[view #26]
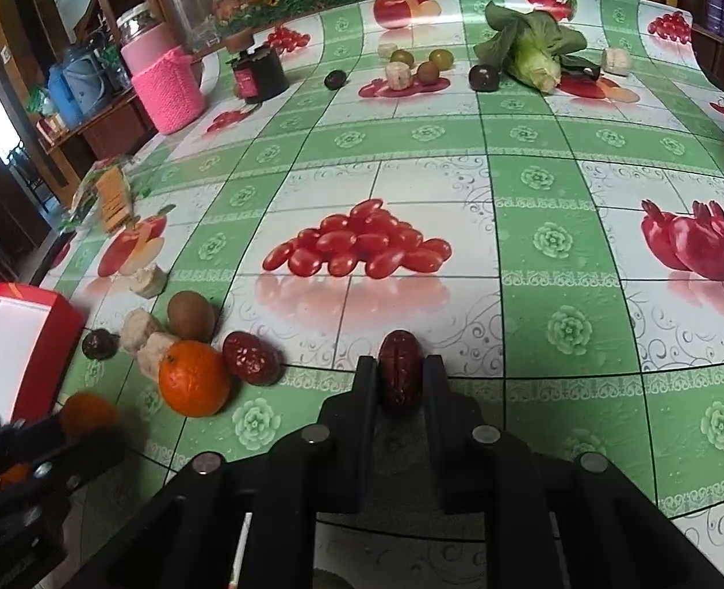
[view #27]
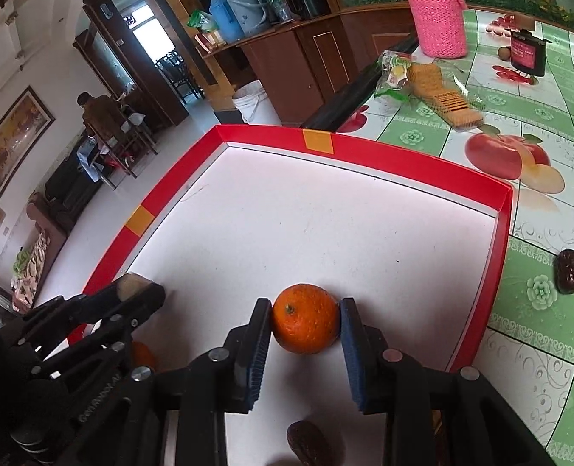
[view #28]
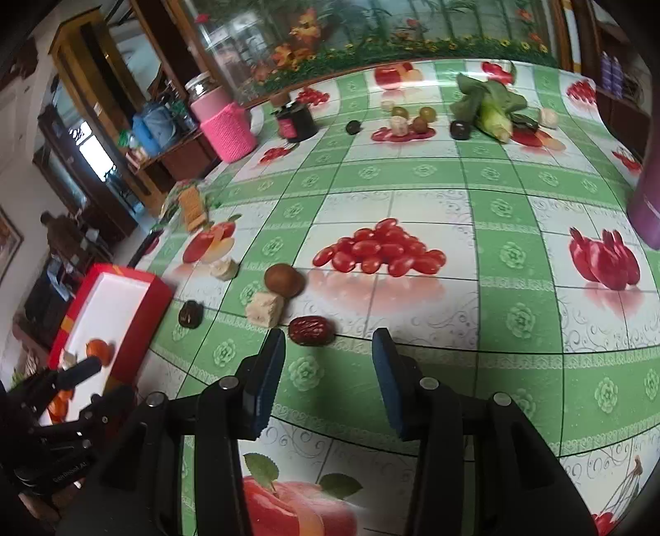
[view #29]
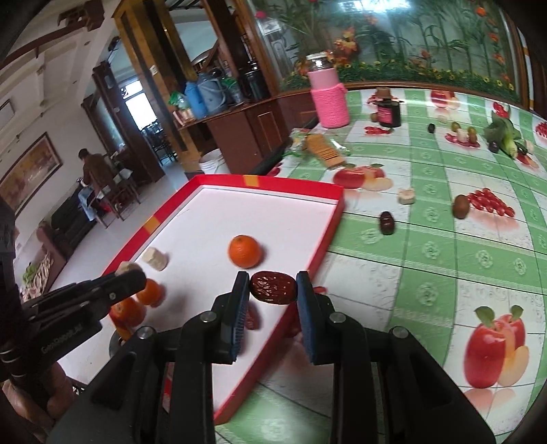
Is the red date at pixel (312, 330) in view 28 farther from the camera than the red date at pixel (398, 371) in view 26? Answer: yep
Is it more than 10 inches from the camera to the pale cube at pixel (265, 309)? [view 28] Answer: nope
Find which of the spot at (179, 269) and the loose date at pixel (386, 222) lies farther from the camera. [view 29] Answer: the spot at (179, 269)
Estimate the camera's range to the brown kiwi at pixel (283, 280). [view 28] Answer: 7 inches
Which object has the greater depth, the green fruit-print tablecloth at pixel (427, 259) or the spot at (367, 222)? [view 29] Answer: the spot at (367, 222)
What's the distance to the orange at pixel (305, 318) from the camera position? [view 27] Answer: 4 inches
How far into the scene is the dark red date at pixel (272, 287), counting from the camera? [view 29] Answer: 4 inches
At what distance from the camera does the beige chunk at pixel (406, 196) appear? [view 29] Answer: 8 inches
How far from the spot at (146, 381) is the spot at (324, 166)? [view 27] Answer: 7 inches
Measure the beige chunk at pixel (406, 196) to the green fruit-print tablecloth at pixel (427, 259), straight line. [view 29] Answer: 3 inches
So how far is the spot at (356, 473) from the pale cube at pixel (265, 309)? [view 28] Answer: 4 inches
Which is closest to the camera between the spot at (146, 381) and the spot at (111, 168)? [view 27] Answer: the spot at (146, 381)
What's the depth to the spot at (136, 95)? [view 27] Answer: 113 inches
